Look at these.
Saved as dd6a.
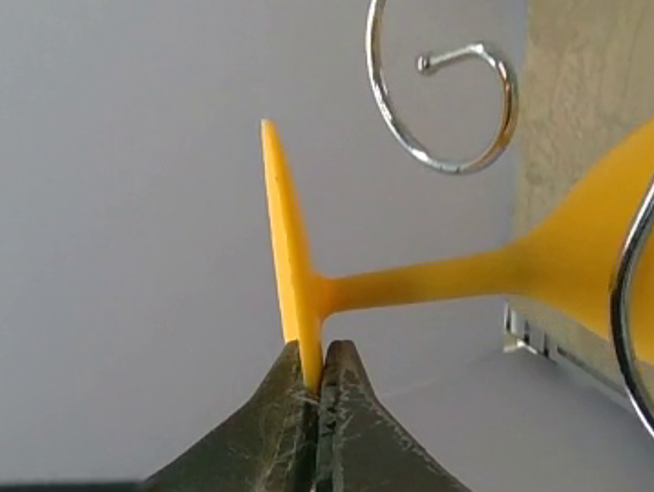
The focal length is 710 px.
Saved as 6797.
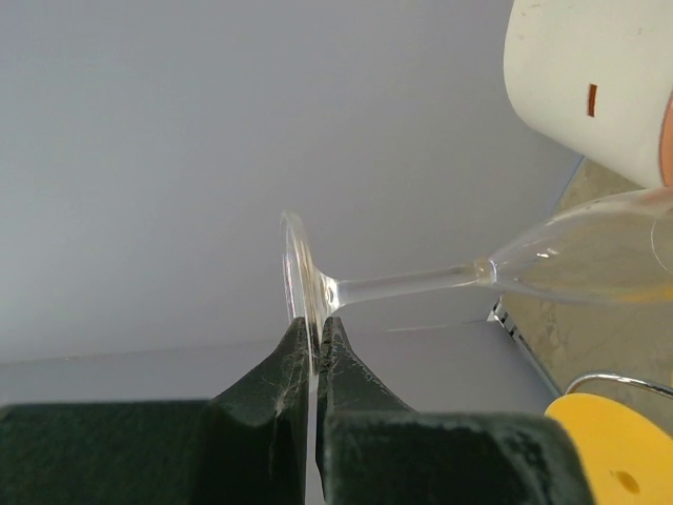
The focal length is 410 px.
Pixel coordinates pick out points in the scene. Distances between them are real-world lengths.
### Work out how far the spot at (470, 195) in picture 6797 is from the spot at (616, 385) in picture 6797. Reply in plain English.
Straight-line distance, the spot at (470, 195) in picture 6797 to the spot at (616, 385) in picture 6797: 31.2 centimeters.

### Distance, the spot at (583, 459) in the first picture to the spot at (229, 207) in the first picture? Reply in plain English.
Straight-line distance, the spot at (583, 459) in the first picture to the spot at (229, 207) in the first picture: 37.3 centimeters.

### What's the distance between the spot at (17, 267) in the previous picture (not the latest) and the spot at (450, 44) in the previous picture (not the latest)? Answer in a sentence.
From the spot at (17, 267) in the previous picture (not the latest) to the spot at (450, 44) in the previous picture (not the latest) it is 39.0 centimeters.

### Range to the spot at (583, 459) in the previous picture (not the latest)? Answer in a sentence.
The picture puts the spot at (583, 459) in the previous picture (not the latest) at a depth of 60.8 centimeters.

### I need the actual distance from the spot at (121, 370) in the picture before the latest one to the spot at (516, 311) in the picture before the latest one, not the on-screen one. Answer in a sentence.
distance from the spot at (121, 370) in the picture before the latest one to the spot at (516, 311) in the picture before the latest one is roughly 39.8 centimeters

